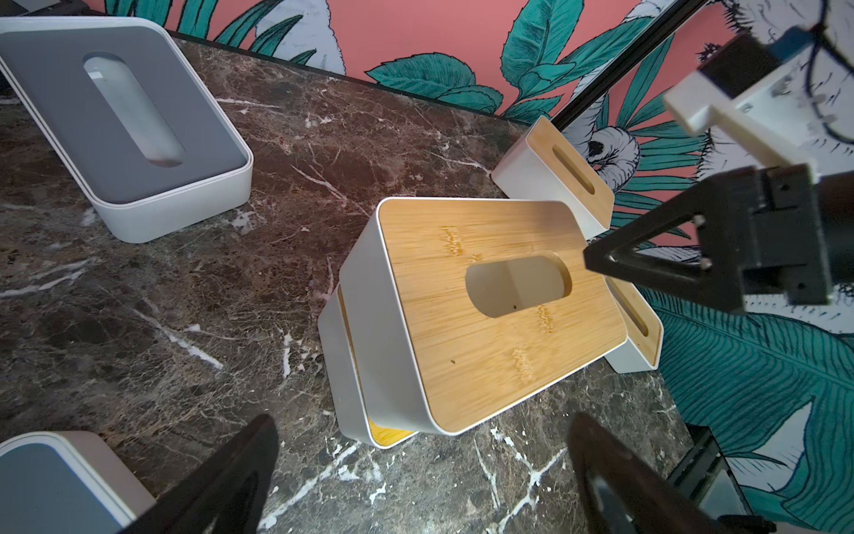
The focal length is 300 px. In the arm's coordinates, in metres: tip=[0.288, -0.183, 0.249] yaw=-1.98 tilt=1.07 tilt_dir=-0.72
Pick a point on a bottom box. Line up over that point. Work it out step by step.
Bottom box: pixel (357, 427)
Where the gripper would land: (294, 437)
Error right in the picture ≈ 0.035 m
Error up in the picture ≈ 0.005 m
Picture right, in the arm's axes = (cos(yaw), sin(yaw)) = (cos(-1.98), sin(-1.98)) = (-0.398, -0.917)
Picture up, in the arm's axes = (-sin(yaw), cos(yaw)) = (0.917, -0.398)
Move = error right × picture right + error up × picture up = 0.035 × (-0.398, -0.917) + 0.005 × (0.917, -0.398) = (-0.009, -0.034) m
Goal = tip + move = (0.288, -0.183) + (-0.009, -0.034) = (0.279, -0.217) m
Distance to move = √((-0.009)² + (-0.034)²) = 0.035 m
Lined up before moving (within 0.02 m)? 0.035 ≥ 0.02, so no
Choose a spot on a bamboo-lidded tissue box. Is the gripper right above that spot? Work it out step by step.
Bamboo-lidded tissue box: pixel (469, 310)
Where the gripper would land: (294, 437)
Error right in the picture ≈ 0.057 m
Error up in the picture ≈ 0.061 m
Picture right, in the arm's axes = (cos(yaw), sin(yaw)) = (cos(-1.98), sin(-1.98)) = (-0.398, -0.917)
Picture up, in the arm's axes = (-sin(yaw), cos(yaw)) = (0.917, -0.398)
Move = error right × picture right + error up × picture up = 0.057 × (-0.398, -0.917) + 0.061 × (0.917, -0.398) = (0.033, -0.077) m
Goal = tip + move = (0.288, -0.183) + (0.033, -0.077) = (0.321, -0.260) m
Distance to move = √(0.033² + (-0.077)²) = 0.084 m
Lined up (within 0.02 m)? 0.084 ≥ 0.02, so no
